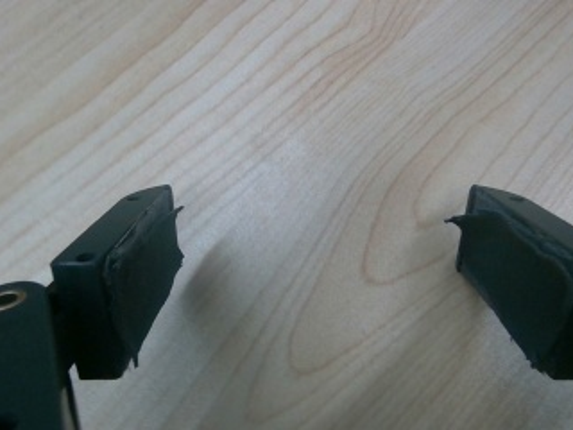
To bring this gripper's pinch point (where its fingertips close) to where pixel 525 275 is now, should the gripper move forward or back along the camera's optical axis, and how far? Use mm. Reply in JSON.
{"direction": "back", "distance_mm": 41}

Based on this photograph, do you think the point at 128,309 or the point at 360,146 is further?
the point at 360,146

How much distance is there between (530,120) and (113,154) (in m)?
0.13

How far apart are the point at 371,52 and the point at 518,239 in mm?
86

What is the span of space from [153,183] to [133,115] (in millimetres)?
28

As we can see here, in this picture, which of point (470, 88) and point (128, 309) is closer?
point (128, 309)

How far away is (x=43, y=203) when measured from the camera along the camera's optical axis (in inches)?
4.86

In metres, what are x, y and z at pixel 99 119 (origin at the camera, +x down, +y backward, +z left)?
(-0.033, -0.133, 0.064)

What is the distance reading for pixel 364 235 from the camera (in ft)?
0.36

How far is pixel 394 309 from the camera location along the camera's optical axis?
0.333 ft

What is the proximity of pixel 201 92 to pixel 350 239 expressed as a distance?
7.2cm

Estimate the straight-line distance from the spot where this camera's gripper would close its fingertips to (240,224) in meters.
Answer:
0.02

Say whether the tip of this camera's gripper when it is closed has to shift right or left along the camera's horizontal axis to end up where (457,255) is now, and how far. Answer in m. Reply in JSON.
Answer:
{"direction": "right", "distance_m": 0.035}

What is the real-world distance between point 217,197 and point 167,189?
0.03 m

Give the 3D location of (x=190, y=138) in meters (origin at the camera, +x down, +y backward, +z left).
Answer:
(-0.025, -0.127, 0.031)

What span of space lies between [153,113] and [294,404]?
0.10 meters

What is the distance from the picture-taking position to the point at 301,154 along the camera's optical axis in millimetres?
120

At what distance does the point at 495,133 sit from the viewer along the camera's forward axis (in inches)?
4.58

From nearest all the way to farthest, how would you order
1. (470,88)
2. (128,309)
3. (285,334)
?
(128,309) → (285,334) → (470,88)

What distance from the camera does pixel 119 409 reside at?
9.9cm

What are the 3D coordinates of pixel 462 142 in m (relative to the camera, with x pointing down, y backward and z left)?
(-0.022, -0.116, -0.053)

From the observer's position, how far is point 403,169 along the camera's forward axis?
0.12 metres

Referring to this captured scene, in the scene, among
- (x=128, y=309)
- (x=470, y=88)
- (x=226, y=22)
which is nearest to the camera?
(x=128, y=309)

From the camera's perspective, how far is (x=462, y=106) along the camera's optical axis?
121 mm

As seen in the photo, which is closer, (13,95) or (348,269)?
(348,269)

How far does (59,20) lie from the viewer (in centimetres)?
15.3

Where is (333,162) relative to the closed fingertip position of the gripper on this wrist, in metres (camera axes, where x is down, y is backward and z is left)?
(-0.018, -0.007, -0.004)
